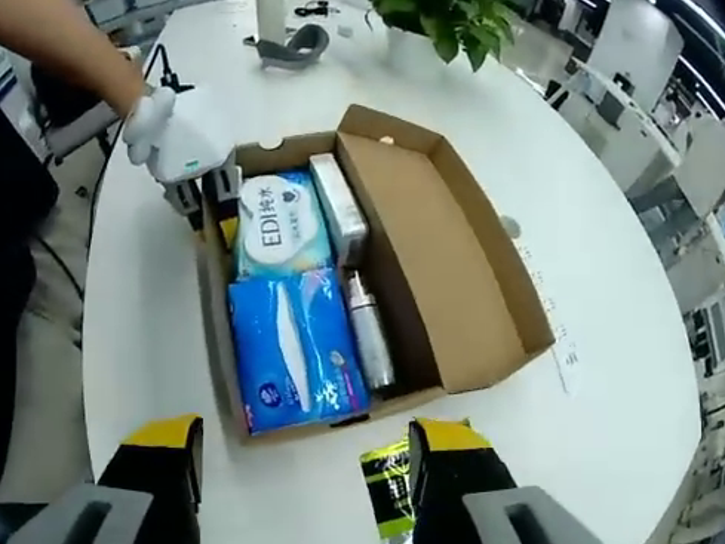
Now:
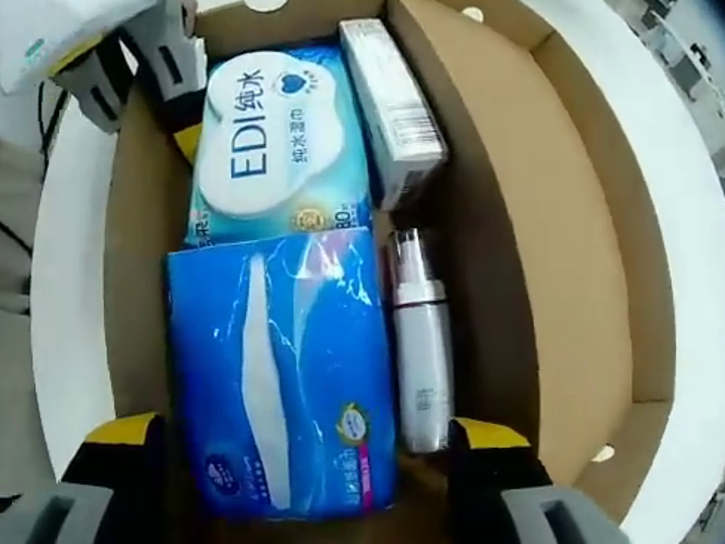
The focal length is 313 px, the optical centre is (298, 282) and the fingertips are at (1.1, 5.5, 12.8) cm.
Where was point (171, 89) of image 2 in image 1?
[223, 195]
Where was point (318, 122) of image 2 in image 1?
[303, 217]
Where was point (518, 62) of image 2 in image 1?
[416, 165]
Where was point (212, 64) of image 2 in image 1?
[242, 181]
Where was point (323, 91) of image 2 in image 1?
[304, 200]
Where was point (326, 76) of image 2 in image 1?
[305, 192]
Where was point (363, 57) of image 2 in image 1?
[323, 179]
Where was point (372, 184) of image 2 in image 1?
[331, 250]
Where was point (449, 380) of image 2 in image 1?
[384, 344]
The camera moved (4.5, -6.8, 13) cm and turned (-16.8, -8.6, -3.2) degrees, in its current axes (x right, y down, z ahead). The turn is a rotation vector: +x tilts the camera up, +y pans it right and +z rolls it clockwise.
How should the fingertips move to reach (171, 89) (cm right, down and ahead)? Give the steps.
In image 1: (223, 195)
Lens distortion: too large to triangulate
Depth: about 14.0 cm
Right of the camera: about -7.1 cm
Down from the camera: about -10.8 cm
Offset = (right, down, depth) - fingertips = (-7.1, -10.8, 14.0) - (1.1, 5.5, 12.8) = (-8.2, -16.3, 1.2) cm
Would the fingertips close on that exact spot? no
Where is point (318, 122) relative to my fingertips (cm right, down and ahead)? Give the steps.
In image 1: (303, 217)
Lens distortion: noticeable, but triangulation still works here
Without the rotation = (303, 217) rotated by (16.8, 8.6, 3.2) degrees = (361, 112)
Disparity in x = 361 - 318 = 43 px
Pixels from centre = 361 - 298 = 63 px
Depth = (focal length * move right - pixels from centre * move ahead) / disparity = (313 * 4.5 - 63 * 13) / 43 = (1408.5 - 819) / 43 = 589.5 / 43 = 13.7 cm
Right of the camera: about 0.9 cm
Down from the camera: about -7.7 cm
Offset = (right, down, depth) - fingertips = (0.9, -7.7, 13.7) - (1.1, 5.5, 12.8) = (-0.2, -13.2, 0.9) cm
Would the fingertips close on that exact spot? no
